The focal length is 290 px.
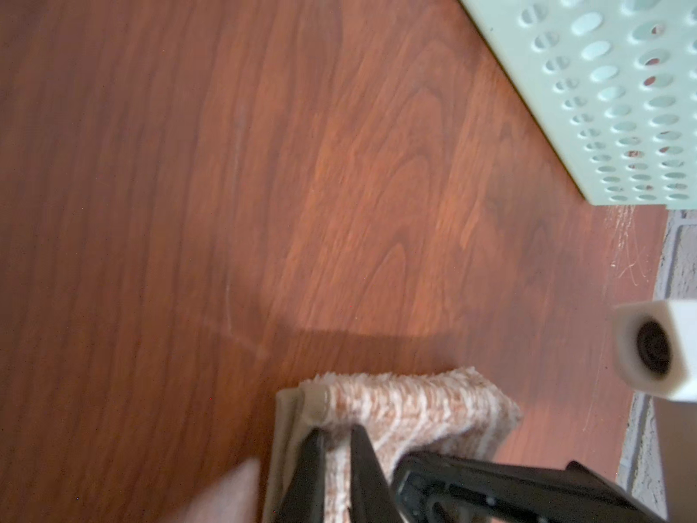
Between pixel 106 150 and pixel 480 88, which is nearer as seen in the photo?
pixel 106 150

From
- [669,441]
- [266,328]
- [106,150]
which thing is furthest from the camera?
[669,441]

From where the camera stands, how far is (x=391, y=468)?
0.12 metres

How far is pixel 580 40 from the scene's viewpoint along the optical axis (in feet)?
0.41

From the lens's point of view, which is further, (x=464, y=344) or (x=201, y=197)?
(x=464, y=344)

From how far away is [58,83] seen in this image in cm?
6.0

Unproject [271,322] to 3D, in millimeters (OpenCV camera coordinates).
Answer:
(-25, 18, 92)

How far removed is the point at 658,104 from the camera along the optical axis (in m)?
0.14

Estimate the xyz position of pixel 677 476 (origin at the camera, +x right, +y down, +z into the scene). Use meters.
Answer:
(0.124, 0.076, 0.112)

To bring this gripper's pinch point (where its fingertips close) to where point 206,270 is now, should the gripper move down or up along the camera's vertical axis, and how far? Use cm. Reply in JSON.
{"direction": "up", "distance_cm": 5.0}

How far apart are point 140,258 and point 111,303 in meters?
0.01

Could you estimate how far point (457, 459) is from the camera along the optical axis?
119 mm

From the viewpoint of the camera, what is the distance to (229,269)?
0.08 metres

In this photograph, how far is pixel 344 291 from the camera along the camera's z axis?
0.11 m

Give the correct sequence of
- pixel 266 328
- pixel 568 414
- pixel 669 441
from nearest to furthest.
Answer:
pixel 266 328 < pixel 669 441 < pixel 568 414

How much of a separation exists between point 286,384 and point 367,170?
0.251ft

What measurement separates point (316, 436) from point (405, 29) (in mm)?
138

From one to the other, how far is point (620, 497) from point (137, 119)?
183mm

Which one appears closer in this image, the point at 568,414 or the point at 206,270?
the point at 206,270

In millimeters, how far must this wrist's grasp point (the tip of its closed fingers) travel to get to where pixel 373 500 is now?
33

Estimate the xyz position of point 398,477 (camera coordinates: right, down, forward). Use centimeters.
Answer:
(2.0, 8.1, 11.7)

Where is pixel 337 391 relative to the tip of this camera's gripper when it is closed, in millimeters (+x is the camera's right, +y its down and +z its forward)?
(-2, -12, 2)

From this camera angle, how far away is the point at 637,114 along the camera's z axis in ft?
0.49

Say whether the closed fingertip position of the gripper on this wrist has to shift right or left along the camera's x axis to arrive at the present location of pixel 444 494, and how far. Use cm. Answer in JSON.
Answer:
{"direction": "right", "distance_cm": 3.9}

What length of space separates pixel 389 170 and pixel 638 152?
17.1 cm

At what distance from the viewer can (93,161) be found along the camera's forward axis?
0.06m

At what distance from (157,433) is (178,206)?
0.06 m
